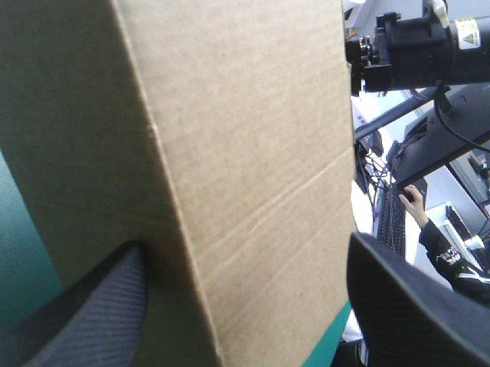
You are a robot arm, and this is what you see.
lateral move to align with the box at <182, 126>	1.9 cm left
